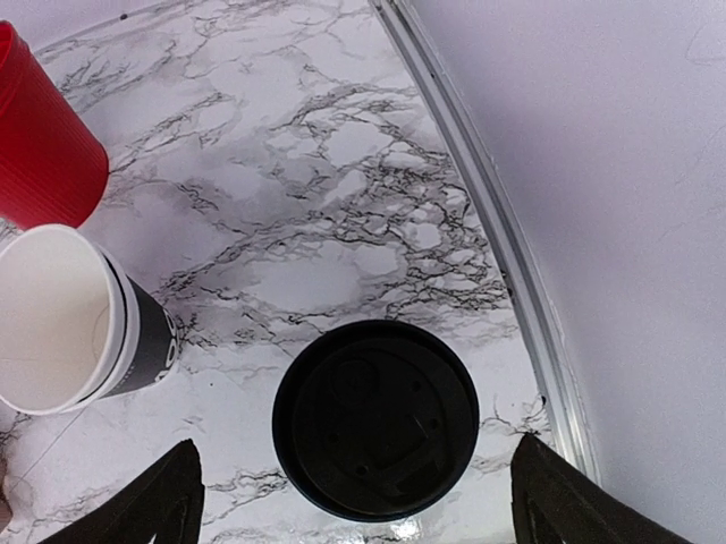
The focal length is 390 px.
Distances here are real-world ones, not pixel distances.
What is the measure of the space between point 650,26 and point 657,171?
0.09 m

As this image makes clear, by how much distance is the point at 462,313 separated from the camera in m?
0.28

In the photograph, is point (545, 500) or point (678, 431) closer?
point (545, 500)

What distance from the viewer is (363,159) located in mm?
311

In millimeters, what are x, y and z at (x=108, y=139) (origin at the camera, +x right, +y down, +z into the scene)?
(-223, -117, 296)

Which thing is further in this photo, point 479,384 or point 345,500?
point 479,384

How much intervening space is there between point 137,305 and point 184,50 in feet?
0.97

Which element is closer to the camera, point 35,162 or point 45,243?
point 45,243

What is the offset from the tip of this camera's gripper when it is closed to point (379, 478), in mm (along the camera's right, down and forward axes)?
(9, 30, 44)

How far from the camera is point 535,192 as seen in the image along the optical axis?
0.32 metres

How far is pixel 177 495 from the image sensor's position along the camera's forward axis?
0.252 ft

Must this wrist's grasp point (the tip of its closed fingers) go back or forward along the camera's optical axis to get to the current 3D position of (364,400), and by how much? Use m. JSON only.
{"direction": "forward", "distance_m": 0.053}

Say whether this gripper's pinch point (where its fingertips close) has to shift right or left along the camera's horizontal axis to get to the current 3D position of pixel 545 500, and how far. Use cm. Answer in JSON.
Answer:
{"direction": "right", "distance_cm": 4.4}

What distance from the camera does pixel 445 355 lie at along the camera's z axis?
156 millimetres

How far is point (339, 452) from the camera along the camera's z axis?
0.14 m

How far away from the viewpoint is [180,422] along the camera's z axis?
0.24 m

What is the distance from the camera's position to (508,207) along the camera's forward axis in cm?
32.8

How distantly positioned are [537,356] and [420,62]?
0.30 m

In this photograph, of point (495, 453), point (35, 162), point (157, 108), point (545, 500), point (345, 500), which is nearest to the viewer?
point (545, 500)

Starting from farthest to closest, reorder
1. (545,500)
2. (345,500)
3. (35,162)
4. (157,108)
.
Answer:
(157,108)
(35,162)
(345,500)
(545,500)

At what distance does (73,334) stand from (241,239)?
0.458 ft

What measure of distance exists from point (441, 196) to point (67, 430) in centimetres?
35.3

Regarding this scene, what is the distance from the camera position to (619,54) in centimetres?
18.6

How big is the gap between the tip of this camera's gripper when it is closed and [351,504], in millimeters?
57

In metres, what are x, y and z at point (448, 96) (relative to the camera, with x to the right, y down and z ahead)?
(0.094, -0.170, 0.356)

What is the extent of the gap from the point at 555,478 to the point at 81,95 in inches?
18.08

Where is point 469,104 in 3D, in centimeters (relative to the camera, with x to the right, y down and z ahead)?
(11.7, -16.7, 36.3)
